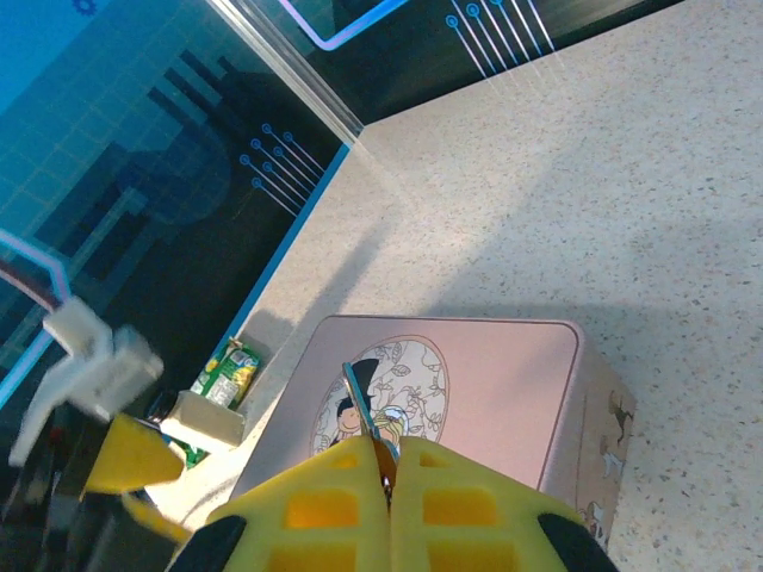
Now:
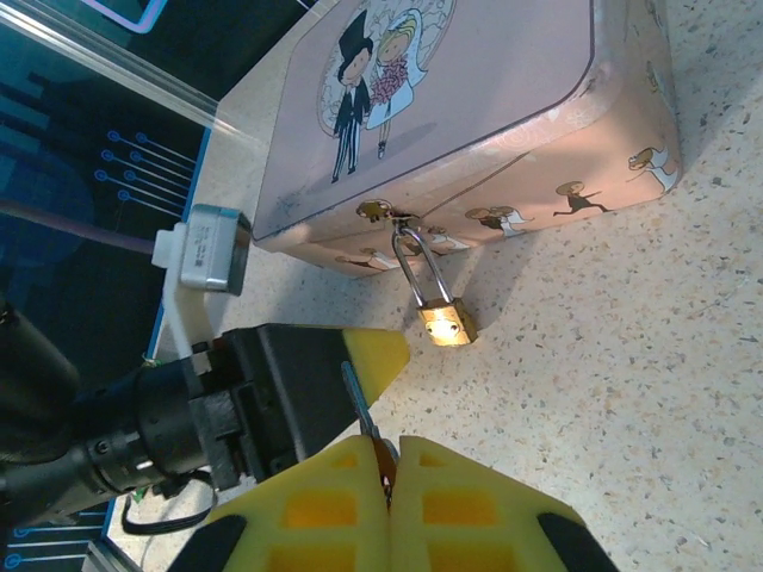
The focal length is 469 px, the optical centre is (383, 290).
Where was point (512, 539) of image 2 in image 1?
on the gripper
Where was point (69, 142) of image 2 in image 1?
[230, 123]
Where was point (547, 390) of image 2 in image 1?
[687, 541]
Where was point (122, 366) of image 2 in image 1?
[202, 334]
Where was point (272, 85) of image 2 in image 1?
[430, 133]
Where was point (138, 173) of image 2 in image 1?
[275, 167]
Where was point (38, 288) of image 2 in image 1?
[161, 243]
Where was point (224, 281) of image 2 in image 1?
moved
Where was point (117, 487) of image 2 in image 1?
moved
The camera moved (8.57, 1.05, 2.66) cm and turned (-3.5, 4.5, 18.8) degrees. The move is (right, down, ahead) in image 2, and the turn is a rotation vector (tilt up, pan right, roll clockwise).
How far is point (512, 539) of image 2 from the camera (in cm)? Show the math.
Match in image 1: it moves with the camera, so can't triangulate
Depth by eye ≈ 5.8 cm
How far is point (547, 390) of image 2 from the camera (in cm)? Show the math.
Match in image 1: (687, 541)
Lens distortion: small
With the camera's turn undone = (687, 541) rotated by (3.5, -4.5, -18.8) degrees = (686, 398)
Shift in x = 686 - 547 = 139 px
Pixels from centre = 686 - 383 = 303 px
Depth = (focal length × move right - pixels from centre × move ahead) / shift = (469 × 8.57 - 303 × 2.66) / 139 = (4019.33 - 805.98) / 139 = 3213.35 / 139 = 23.1 cm
